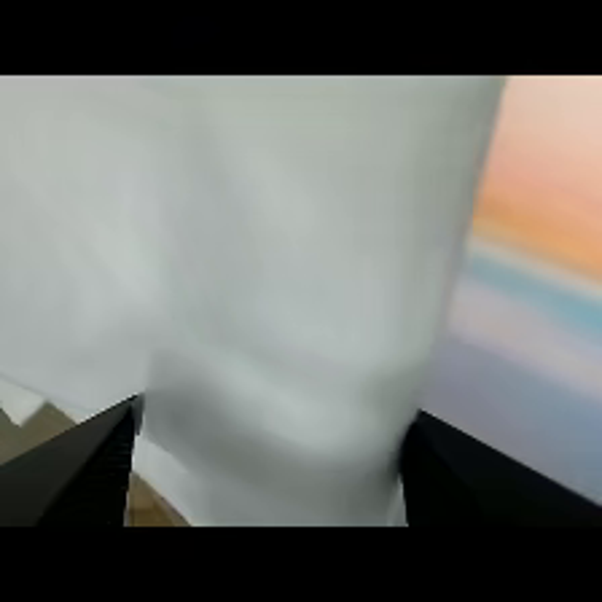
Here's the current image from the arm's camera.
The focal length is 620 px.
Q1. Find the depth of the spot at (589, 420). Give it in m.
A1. 0.149 m

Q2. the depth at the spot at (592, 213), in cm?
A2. 13.4 cm

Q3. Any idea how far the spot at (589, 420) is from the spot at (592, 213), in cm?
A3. 5.0 cm

